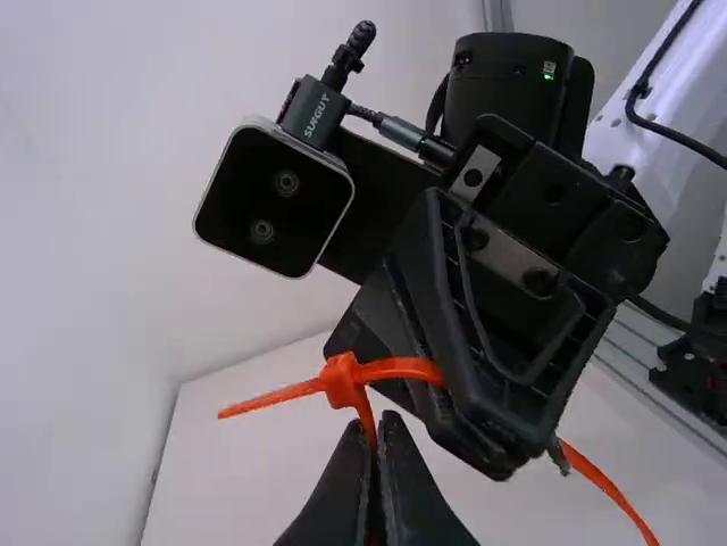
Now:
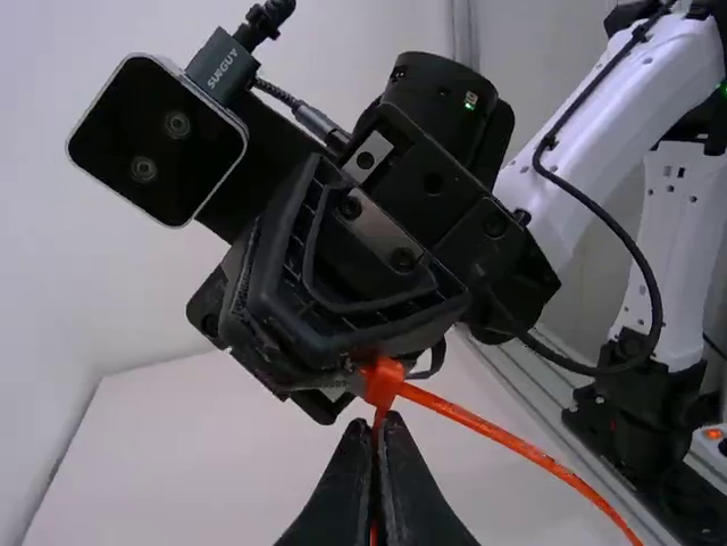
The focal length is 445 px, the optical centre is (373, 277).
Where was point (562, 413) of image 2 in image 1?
[649, 373]
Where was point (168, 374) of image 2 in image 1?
[241, 376]
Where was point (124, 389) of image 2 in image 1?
[202, 395]
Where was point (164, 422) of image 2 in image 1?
[245, 423]
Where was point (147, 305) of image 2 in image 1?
[211, 312]
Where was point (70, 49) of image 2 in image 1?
[111, 75]
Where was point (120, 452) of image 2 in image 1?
[211, 454]
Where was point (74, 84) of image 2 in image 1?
[118, 109]
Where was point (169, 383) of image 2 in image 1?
[243, 385]
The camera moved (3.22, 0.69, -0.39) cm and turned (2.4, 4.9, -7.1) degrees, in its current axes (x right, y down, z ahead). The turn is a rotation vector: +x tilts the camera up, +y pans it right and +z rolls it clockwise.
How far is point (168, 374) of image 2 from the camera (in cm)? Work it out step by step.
In image 1: (241, 376)
Lens distortion: small
Without the rotation = (241, 376) rotated by (-2.4, -4.9, 7.1) degrees = (184, 379)
Parallax in x = 184 − 168 = 16 px
Pixels from centre = 184 − 373 = -189 px
Depth = (focal length × move right − pixels from centre × move ahead) ÷ parallax = (445 × 3.22 − (-189) × (-0.39)) ÷ 16 = (1432.9 − 73.71) ÷ 16 = 1359.19 ÷ 16 = 84.9 cm
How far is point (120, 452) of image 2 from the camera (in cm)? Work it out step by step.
In image 1: (211, 454)
Lens distortion: small
Without the rotation = (211, 454) rotated by (-2.4, -4.9, 7.1) degrees = (140, 458)
Parallax in x = 140 − 120 = 20 px
Pixels from centre = 140 − 373 = -233 px
Depth = (focal length × move right − pixels from centre × move ahead) ÷ parallax = (445 × 3.22 − (-233) × (-0.39)) ÷ 20 = (1432.9 − 90.87) ÷ 20 = 1342.03 ÷ 20 = 67.1 cm
